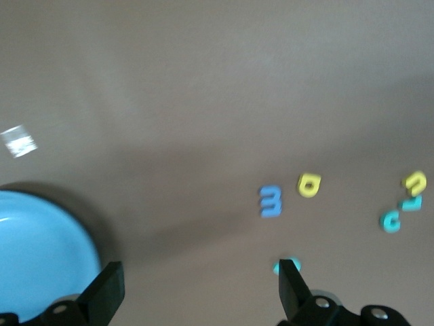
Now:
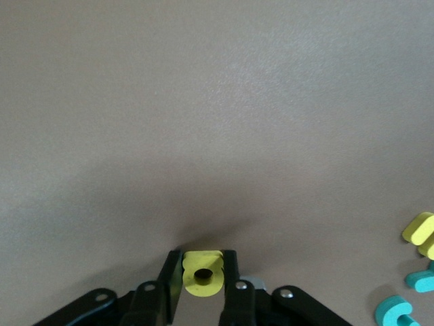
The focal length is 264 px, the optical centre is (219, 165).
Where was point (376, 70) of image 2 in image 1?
[408, 100]
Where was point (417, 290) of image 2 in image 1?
[402, 208]
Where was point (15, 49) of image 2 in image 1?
[244, 62]
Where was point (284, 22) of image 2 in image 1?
[371, 69]
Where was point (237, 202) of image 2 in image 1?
[330, 153]
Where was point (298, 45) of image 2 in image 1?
[374, 82]
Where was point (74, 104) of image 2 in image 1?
[265, 93]
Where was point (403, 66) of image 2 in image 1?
[421, 100]
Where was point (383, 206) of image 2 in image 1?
[396, 166]
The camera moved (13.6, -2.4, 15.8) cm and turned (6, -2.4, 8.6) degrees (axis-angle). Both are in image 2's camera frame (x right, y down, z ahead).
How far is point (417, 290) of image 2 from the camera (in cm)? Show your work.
Match in image 1: (402, 208)
Lens distortion: small
Without the rotation = (402, 208) rotated by (-6, 2.4, -8.6) degrees = (429, 208)
Disparity in y = 208 − 290 = -82 px
Pixels from centre = 208 − 165 = 43 px
Depth = (focal length × move down − pixels from centre × move ahead) / disparity = (264 × (-2.4) − 43 × 15.8) / (-82) = (-633.6 − 679.4) / (-82) = -1313 / (-82) = 16.0 cm
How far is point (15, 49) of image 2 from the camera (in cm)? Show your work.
Match in image 1: (244, 62)
Lens distortion: small
Without the rotation = (244, 62) rotated by (-6, 2.4, -8.6) degrees = (241, 89)
Disparity in x = 241 − 15 = 226 px
Pixels from centre = 241 − 219 = 22 px
Depth = (focal length × move right − pixels from centre × move ahead) / disparity = (264 × 13.6 − 22 × 15.8) / 226 = (3590.4 − 347.6) / 226 = 3242.8 / 226 = 14.3 cm
